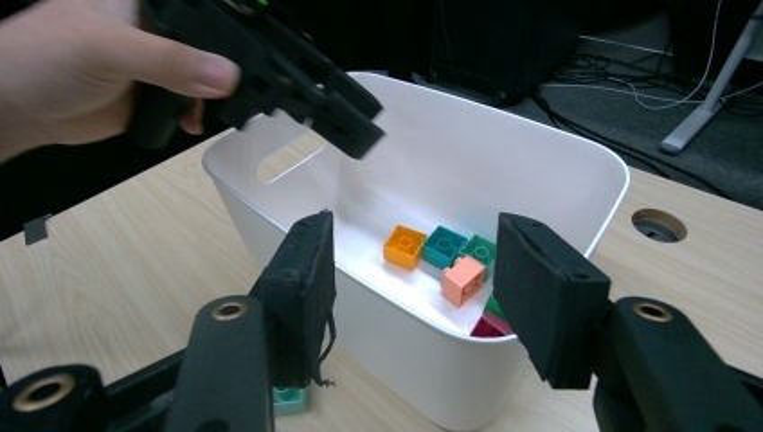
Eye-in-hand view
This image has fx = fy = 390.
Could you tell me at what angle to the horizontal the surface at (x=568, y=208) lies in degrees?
84°.
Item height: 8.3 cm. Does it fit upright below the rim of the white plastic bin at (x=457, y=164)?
Yep.
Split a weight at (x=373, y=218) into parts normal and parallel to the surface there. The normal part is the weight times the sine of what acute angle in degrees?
85°.
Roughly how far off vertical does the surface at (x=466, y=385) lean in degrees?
3°.
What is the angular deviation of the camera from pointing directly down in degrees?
46°.
